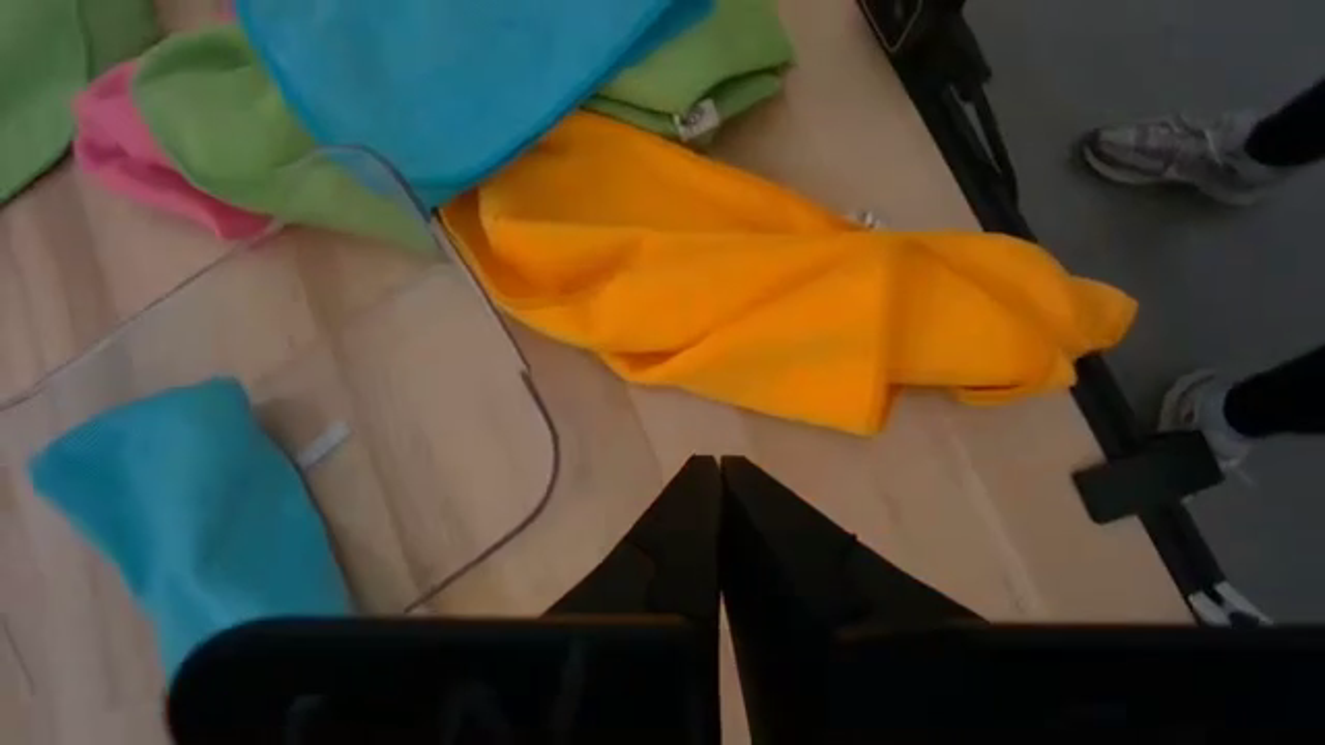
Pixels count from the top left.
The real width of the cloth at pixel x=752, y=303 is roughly ten centimetres.
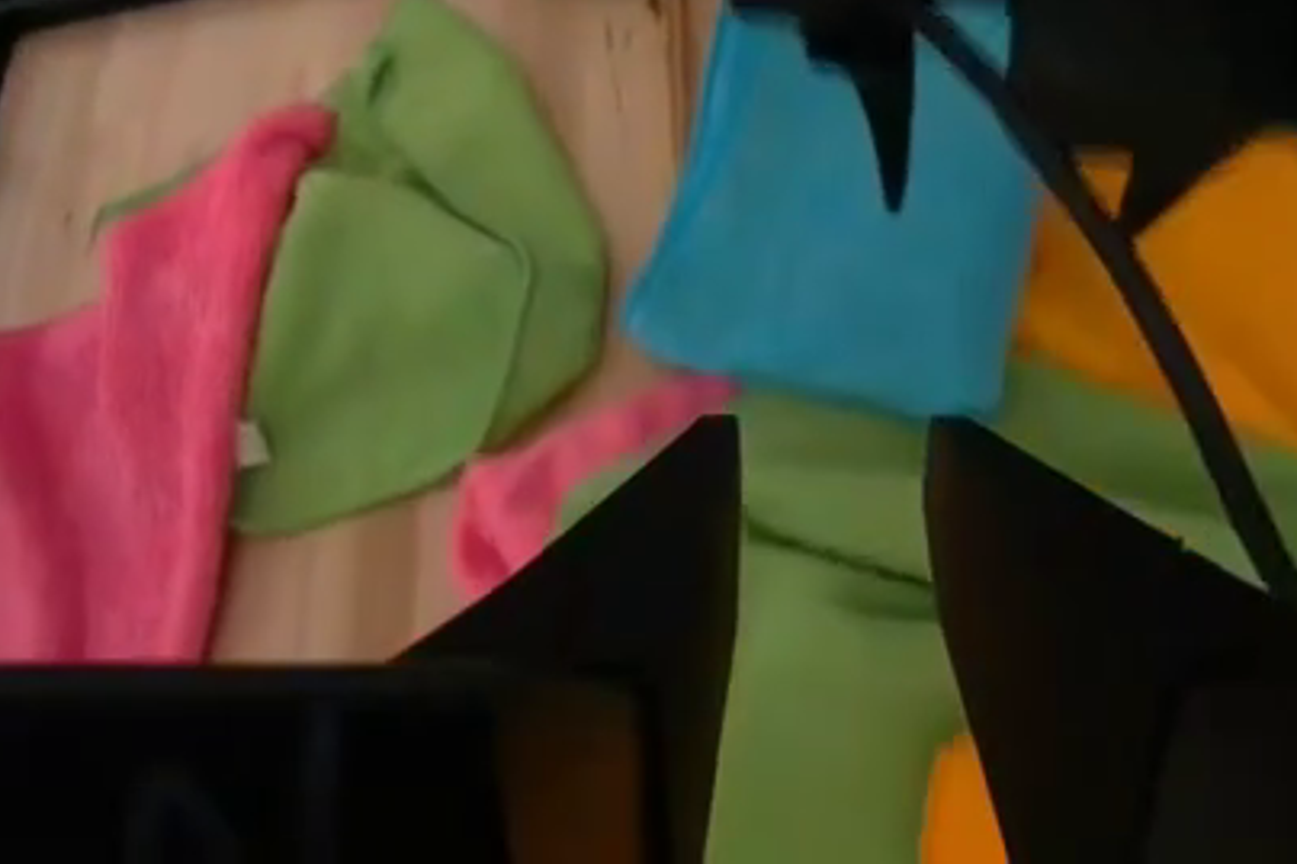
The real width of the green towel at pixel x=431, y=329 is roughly fourteen centimetres.
